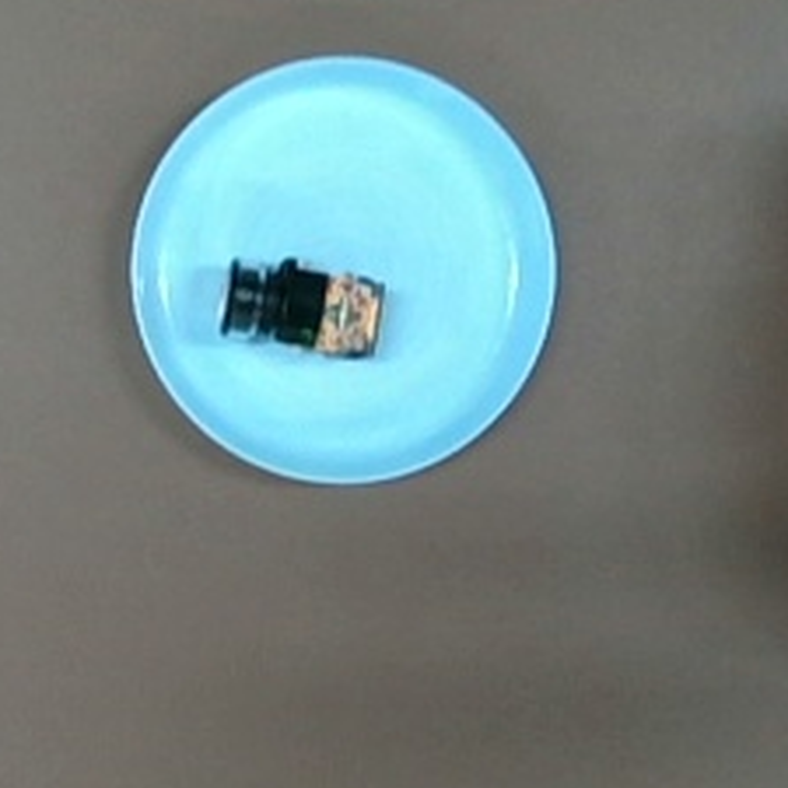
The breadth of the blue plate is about 18 centimeters.
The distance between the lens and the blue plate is 60 centimeters.
